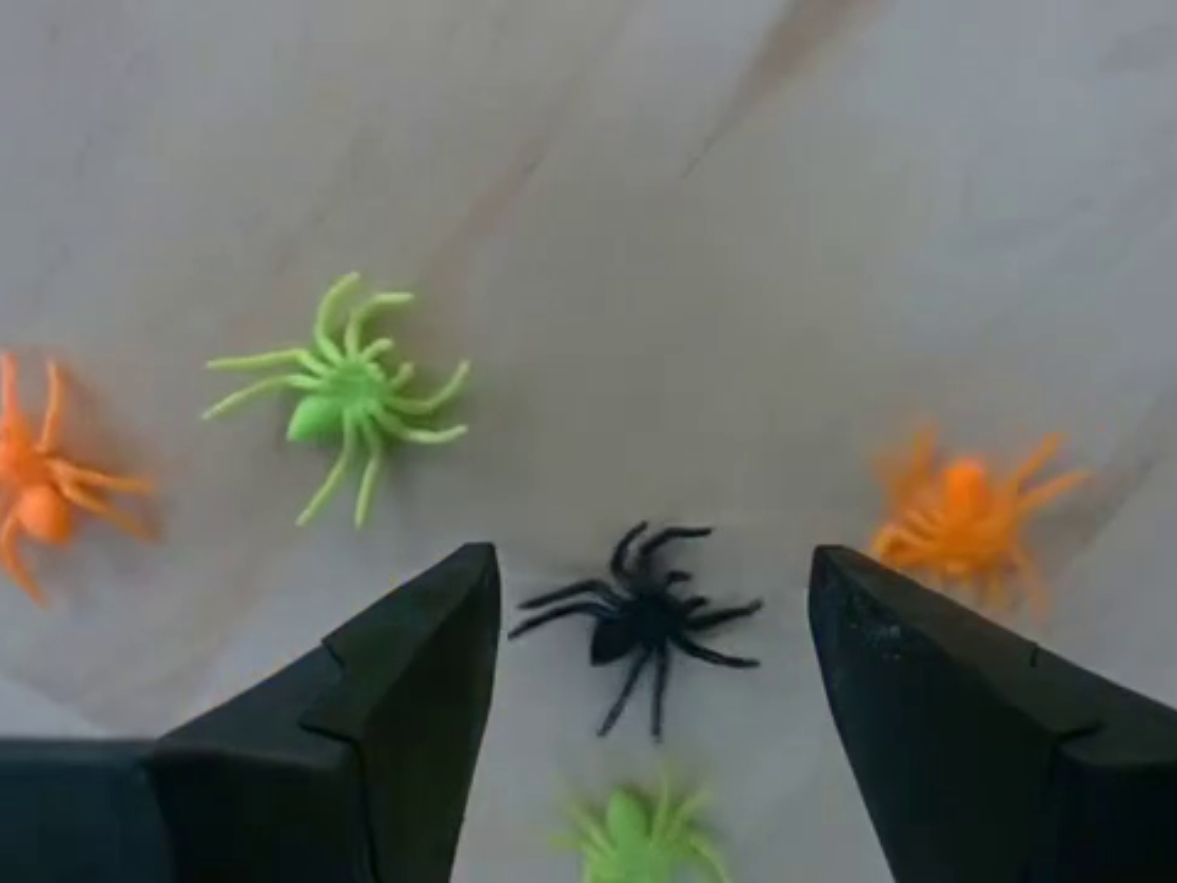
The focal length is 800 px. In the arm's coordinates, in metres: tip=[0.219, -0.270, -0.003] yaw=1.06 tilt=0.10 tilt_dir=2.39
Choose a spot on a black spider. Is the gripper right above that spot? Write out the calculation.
Black spider: at (636, 616)
Spot straight below the gripper: (660, 570)
Gap right in the image ≈ -0.003 m
Gap up in the image ≈ -0.007 m
Image right, in the arm's axes = (cos(yaw), sin(yaw)) = (cos(1.06), sin(1.06)) = (0.489, 0.872)
Image up, in the arm's axes = (-sin(yaw), cos(yaw)) = (-0.872, 0.489)
Move = gap right · image right + gap up · image up = -0.003 · (0.489, 0.872) + (-0.007) · (-0.872, 0.489) = (0.005, -0.006) m
Target = tip + move = (0.219, -0.270) + (0.005, -0.006) = (0.224, -0.276) m
Distance to move = √(0.005² + (-0.006)²) = 0.008 m
Lined up (within 0.02 m)? 0.008 < 0.02, so yes
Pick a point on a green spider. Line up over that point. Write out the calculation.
Green spider: at (346, 408)
Spot straight below the gripper: (660, 570)
Gap right in the image ≈ -0.043 m
Gap up in the image ≈ 0.025 m
Image right, in the arm's axes = (cos(yaw), sin(yaw)) = (cos(1.06), sin(1.06)) = (0.489, 0.872)
Image up, in the arm's axes = (-sin(yaw), cos(yaw)) = (-0.872, 0.489)
Move = gap right · image right + gap up · image up = -0.043 · (0.489, 0.872) + 0.025 · (-0.872, 0.489) = (-0.043, -0.025) m
Target = tip + move = (0.219, -0.270) + (-0.043, -0.025) = (0.176, -0.295) m
Distance to move = √((-0.043)² + (-0.025)²) = 0.050 m
Lined up to begin with (within 0.02 m)? 0.050 ≥ 0.02, so no
